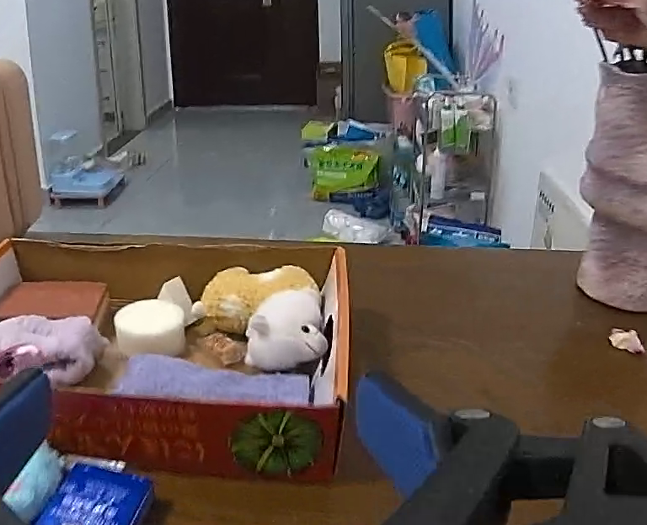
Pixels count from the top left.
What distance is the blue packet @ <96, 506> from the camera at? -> 32.6 cm.
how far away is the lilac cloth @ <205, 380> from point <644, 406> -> It's about 35.3 cm.
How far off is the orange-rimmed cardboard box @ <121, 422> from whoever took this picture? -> Close to 36.7 cm.
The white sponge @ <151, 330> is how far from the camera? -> Depth: 49.5 cm.
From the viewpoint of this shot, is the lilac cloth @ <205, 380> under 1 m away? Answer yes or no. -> yes
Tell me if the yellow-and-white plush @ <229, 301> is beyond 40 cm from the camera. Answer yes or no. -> yes
